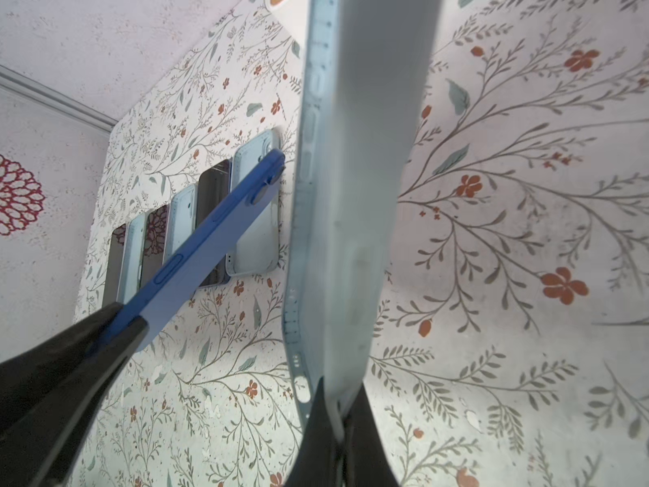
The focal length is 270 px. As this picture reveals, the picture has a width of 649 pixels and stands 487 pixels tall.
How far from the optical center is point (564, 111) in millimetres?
153

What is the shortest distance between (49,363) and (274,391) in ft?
0.58

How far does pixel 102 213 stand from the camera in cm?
65.2

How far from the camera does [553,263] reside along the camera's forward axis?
14.5cm

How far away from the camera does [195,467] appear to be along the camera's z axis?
0.30 meters

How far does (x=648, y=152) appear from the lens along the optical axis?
0.422 ft

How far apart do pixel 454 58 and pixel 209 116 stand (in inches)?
14.11

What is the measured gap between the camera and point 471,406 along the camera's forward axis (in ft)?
0.52

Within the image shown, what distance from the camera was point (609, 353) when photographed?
127 millimetres

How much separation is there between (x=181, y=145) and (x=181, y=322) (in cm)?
27.3

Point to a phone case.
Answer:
[355, 169]

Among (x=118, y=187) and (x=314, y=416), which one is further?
(x=118, y=187)

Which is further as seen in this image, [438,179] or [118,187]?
[118,187]

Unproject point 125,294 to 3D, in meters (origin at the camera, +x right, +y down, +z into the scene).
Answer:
(-0.335, 0.080, 0.482)

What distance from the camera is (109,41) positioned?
1.841 ft

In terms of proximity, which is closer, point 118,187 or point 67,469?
point 67,469

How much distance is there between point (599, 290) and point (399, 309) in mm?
110

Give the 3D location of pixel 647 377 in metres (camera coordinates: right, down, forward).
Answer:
(0.151, 0.058, 0.118)
